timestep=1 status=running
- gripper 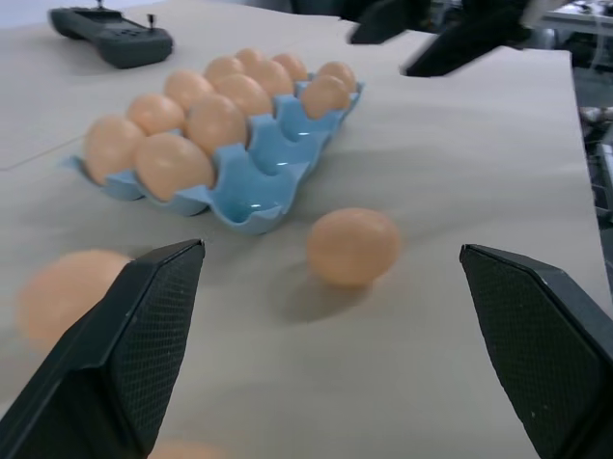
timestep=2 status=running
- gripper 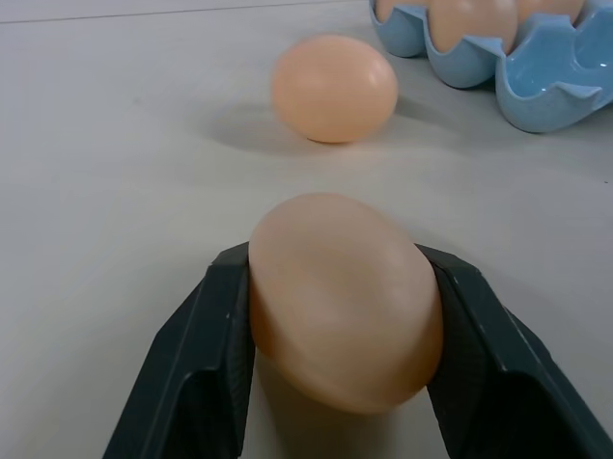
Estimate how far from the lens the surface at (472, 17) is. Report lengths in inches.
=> 6.8 inches
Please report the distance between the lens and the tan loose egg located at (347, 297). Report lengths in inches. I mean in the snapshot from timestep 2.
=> 2.8 inches
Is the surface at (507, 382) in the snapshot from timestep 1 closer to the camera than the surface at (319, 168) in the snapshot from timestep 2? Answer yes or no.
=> yes
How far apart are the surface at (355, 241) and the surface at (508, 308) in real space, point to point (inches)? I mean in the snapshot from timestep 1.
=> 4.1 inches
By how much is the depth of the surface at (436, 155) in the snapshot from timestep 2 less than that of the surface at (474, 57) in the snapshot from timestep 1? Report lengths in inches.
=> 2.9 inches
